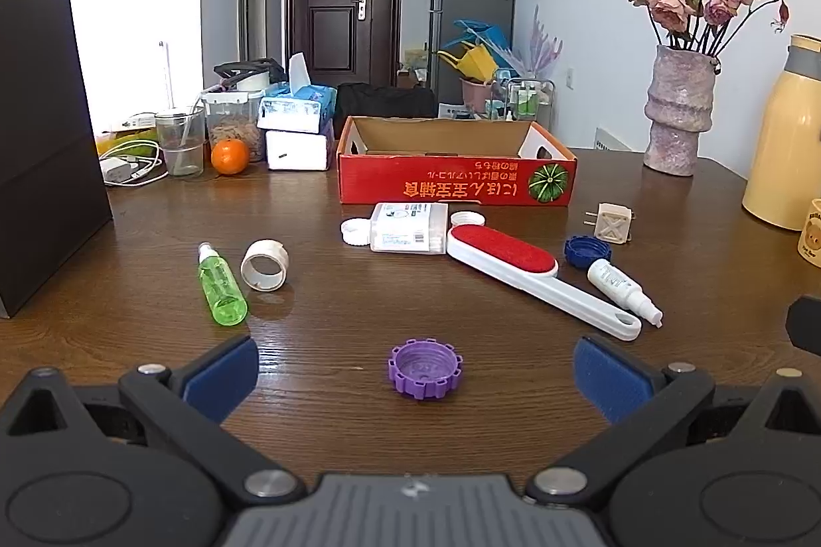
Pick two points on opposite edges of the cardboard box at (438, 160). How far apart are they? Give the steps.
Physical span ~ 32.5 cm
Edges: (337, 160), (576, 162)
Span in pixels = sqrt((576 - 337)**2 + (162 - 160)**2) = 239 px
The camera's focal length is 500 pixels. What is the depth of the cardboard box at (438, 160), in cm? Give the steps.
Depth = focal length * physical span / span in pixels = 500 * 32.5 / 239 = 68.0 cm
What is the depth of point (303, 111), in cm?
75.2
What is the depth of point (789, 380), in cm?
7.7
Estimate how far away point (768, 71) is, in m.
0.858
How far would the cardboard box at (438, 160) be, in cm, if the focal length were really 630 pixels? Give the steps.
Depth = focal length * physical span / span in pixels = 630 * 32.5 / 239 = 85.7 cm
